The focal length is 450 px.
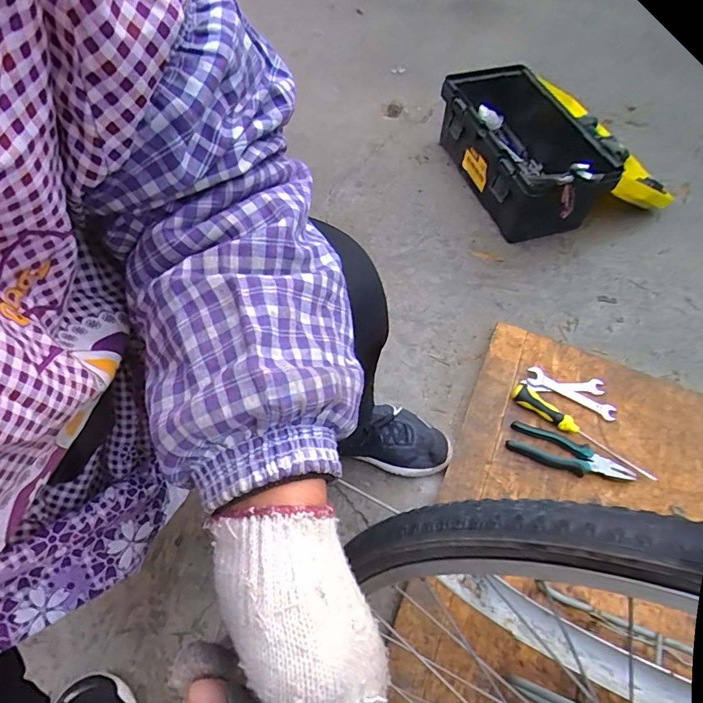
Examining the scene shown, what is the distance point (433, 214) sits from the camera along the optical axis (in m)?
1.082

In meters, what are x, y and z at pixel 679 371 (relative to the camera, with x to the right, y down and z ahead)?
(0.632, 0.039, 0.859)

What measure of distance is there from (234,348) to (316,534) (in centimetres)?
9.5

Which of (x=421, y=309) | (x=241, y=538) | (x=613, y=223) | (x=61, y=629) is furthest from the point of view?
(x=613, y=223)

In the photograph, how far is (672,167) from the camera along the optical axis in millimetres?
1149

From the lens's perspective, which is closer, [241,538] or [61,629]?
[241,538]

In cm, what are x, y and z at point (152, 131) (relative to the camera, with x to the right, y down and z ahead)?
(-9.1, -10.0, 20.3)

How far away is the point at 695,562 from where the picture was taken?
19.5cm

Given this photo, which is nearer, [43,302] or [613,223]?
[43,302]

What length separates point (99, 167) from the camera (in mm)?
185

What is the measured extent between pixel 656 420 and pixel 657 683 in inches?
16.28

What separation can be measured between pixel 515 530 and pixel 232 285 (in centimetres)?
19.8

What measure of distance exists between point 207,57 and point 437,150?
112.3 cm

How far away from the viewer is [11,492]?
20.4 cm

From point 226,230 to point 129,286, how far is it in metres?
0.071

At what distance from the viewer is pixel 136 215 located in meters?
0.240

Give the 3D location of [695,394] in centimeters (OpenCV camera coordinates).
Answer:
(63.5, 7.9, 82.5)

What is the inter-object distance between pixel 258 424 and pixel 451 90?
45.66 inches

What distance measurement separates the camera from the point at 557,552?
0.752ft

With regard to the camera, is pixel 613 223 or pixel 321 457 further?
pixel 613 223

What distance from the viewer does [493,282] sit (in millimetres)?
979

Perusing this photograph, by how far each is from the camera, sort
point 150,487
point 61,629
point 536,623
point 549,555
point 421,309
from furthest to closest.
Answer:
point 421,309
point 61,629
point 536,623
point 150,487
point 549,555

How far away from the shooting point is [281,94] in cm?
25.1
